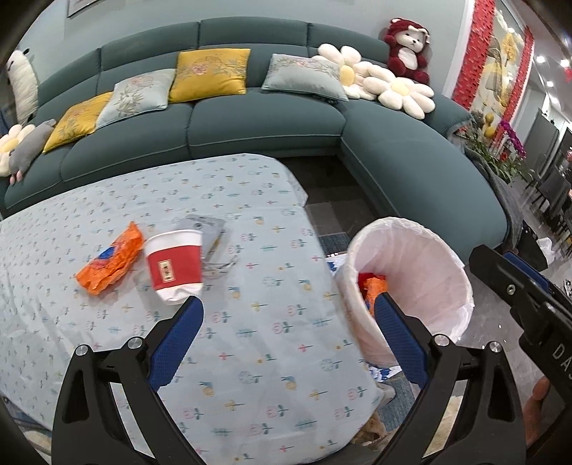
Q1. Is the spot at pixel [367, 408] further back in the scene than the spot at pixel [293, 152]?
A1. No

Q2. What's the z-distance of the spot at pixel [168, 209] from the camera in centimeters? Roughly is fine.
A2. 37

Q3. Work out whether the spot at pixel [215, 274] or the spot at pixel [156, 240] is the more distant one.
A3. spot at pixel [215, 274]

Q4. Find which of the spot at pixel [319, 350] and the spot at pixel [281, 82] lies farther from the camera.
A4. spot at pixel [281, 82]

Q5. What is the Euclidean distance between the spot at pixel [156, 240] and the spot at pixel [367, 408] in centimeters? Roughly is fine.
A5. 34

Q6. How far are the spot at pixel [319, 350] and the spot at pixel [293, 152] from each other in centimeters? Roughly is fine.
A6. 89

